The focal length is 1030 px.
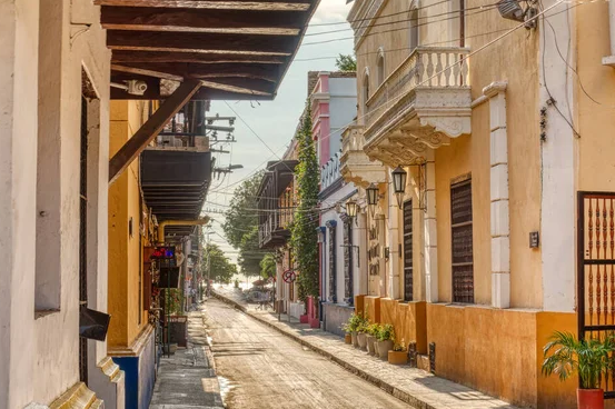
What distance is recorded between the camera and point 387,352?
22.7 meters

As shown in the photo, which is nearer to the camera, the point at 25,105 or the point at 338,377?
the point at 25,105

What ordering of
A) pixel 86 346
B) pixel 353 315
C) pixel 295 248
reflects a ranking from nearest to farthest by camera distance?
pixel 86 346, pixel 353 315, pixel 295 248

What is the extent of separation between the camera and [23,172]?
402 cm

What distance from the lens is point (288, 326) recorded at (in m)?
42.6

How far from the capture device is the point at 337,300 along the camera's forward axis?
3617 centimetres

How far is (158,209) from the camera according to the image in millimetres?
22126

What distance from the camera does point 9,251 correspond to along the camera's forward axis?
3.71 metres

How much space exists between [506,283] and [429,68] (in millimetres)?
4114

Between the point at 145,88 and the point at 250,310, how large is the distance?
56.3 metres

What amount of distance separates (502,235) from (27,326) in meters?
11.4

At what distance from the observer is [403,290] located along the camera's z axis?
22850 millimetres

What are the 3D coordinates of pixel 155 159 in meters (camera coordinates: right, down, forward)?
(-2.31, -0.68, 15.55)

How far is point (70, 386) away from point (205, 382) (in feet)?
38.2

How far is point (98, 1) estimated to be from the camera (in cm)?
700

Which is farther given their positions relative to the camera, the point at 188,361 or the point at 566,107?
the point at 188,361

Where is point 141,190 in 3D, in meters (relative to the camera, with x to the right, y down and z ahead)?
(-2.54, -0.21, 15.72)

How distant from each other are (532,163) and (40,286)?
9.83m

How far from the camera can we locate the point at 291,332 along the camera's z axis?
121 ft

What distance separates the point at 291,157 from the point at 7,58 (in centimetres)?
5503

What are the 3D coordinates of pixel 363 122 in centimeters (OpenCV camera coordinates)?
(140, -206, 2591)

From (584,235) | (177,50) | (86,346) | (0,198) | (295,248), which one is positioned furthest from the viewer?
(295,248)

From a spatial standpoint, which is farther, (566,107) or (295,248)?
(295,248)
